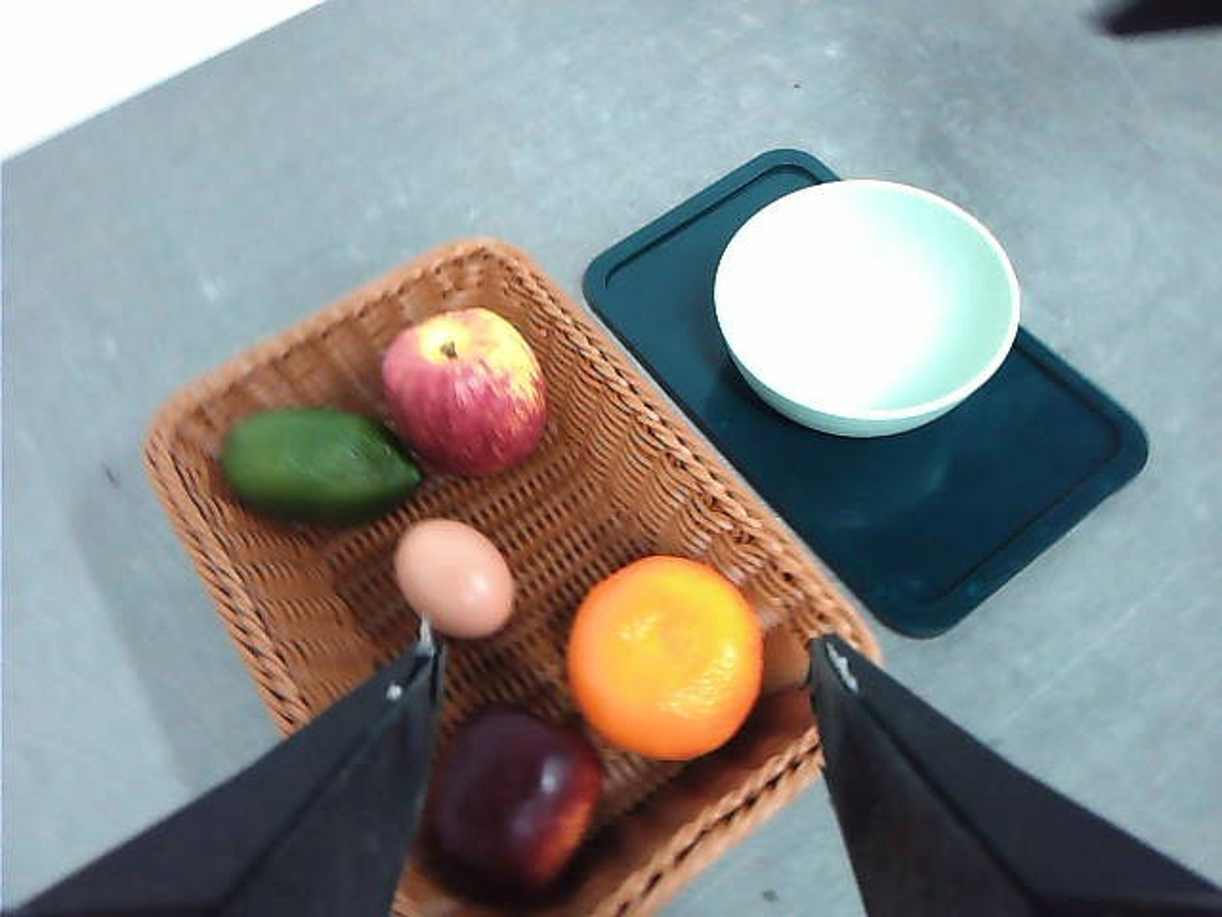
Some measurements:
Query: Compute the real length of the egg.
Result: 6.0cm
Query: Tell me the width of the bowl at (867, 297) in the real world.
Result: 13.9cm
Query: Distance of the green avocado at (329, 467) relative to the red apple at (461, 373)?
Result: 7.2cm
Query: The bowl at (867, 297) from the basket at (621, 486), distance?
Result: 17.0cm
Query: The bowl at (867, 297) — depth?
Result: 46.0cm
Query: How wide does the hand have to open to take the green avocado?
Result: 5.1cm
